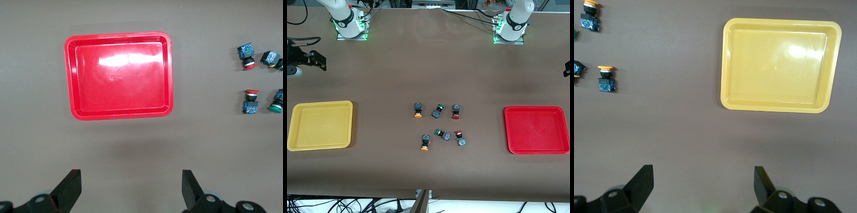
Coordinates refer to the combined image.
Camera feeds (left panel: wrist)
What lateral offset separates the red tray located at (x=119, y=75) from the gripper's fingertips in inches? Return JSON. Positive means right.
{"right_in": -2.6}
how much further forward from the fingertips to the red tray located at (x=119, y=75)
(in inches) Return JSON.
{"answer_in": 16.3}
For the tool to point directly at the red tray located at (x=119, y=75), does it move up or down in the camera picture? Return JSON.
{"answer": "up"}
